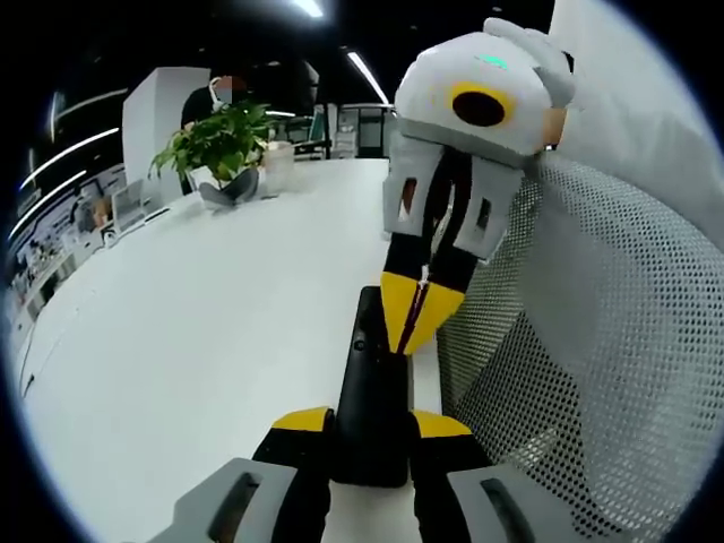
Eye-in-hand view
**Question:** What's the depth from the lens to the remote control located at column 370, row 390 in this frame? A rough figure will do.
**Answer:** 13 centimetres

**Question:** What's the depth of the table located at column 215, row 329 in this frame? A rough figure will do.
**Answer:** 18 centimetres

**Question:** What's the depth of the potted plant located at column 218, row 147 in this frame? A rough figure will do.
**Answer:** 44 centimetres

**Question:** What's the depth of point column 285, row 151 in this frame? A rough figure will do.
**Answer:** 50 centimetres

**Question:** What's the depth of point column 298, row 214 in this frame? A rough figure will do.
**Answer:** 41 centimetres

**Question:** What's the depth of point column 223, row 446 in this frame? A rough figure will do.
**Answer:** 10 centimetres

